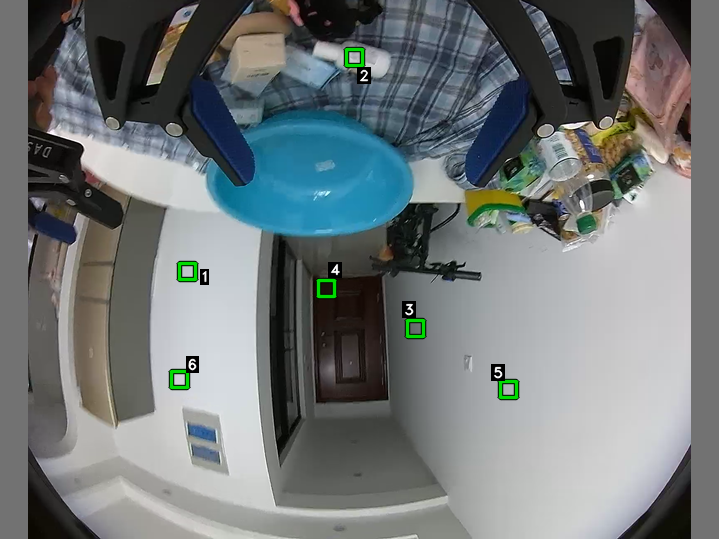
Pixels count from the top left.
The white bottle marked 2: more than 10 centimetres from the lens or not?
yes
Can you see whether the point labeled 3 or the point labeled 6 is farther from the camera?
the point labeled 3
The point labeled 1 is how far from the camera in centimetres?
around 157 centimetres
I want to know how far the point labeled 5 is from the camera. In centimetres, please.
around 86 centimetres
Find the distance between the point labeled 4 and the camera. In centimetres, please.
around 435 centimetres
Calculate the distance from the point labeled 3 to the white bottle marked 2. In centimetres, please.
around 244 centimetres
